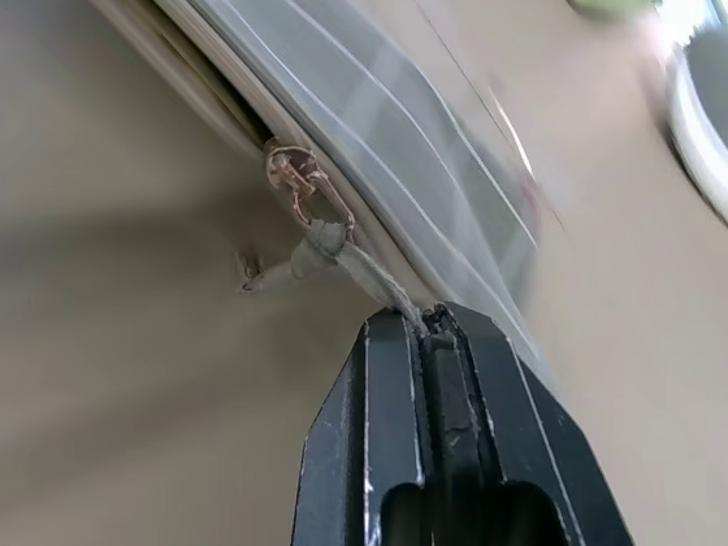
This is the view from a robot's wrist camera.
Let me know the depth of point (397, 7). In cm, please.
23.4 cm

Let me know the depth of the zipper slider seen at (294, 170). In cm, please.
9.2 cm

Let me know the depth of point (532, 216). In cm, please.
22.4 cm

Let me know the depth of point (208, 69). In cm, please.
9.4 cm

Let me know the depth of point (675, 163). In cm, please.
35.1 cm

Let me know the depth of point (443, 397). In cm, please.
6.7 cm

